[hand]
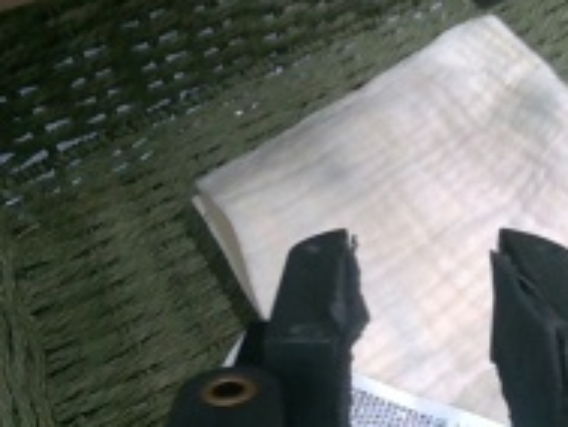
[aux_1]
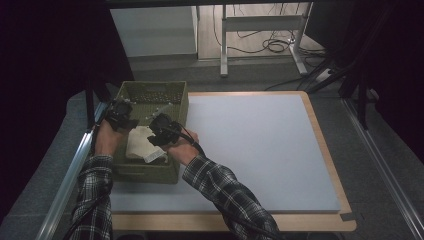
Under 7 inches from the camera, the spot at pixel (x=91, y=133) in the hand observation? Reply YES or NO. NO.
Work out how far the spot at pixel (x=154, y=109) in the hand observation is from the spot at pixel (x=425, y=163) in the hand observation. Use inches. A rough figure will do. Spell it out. Five inches.
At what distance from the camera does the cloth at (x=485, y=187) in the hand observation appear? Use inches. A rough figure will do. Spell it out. Nine inches.
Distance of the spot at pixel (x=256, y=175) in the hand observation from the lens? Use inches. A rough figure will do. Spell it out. Nine inches.
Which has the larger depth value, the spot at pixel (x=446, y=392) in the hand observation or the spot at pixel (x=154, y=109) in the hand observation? The spot at pixel (x=154, y=109) in the hand observation.
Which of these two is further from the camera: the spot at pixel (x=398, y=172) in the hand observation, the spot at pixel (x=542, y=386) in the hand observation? The spot at pixel (x=398, y=172) in the hand observation.
